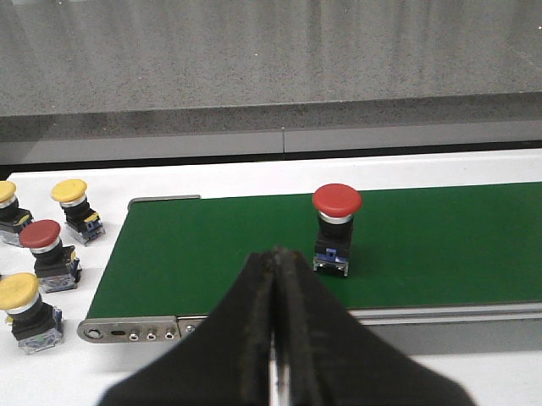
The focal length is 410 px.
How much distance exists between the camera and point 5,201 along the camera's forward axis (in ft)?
1.548

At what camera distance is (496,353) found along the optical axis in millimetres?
367

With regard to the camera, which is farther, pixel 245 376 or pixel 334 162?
pixel 334 162

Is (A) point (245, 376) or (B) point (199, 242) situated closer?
(A) point (245, 376)

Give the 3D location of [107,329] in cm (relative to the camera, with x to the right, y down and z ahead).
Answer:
(-13.2, 11.7, 33.6)

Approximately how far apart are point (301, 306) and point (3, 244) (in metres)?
0.545

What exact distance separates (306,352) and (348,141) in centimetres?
56.1

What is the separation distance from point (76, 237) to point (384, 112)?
0.430 meters

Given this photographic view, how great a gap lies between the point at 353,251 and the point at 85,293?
0.285 metres

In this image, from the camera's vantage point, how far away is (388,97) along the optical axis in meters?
0.564

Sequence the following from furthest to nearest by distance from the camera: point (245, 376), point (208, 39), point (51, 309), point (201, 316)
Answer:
point (208, 39) > point (51, 309) > point (201, 316) > point (245, 376)

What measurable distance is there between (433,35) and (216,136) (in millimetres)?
436

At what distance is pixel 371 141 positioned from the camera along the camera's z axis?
61.3cm

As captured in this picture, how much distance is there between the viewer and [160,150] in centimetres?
61.9

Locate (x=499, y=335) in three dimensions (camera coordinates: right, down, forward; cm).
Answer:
(20.7, 13.8, 38.1)

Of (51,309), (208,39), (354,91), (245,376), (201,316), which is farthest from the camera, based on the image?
(208,39)

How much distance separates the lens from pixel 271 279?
10.1cm

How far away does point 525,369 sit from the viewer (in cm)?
35.5

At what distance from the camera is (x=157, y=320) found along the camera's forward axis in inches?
13.11

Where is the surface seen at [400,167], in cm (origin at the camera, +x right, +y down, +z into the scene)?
(18.4, -2.5, 59.6)

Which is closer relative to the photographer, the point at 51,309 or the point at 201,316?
the point at 201,316

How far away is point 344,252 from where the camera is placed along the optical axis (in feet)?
1.118
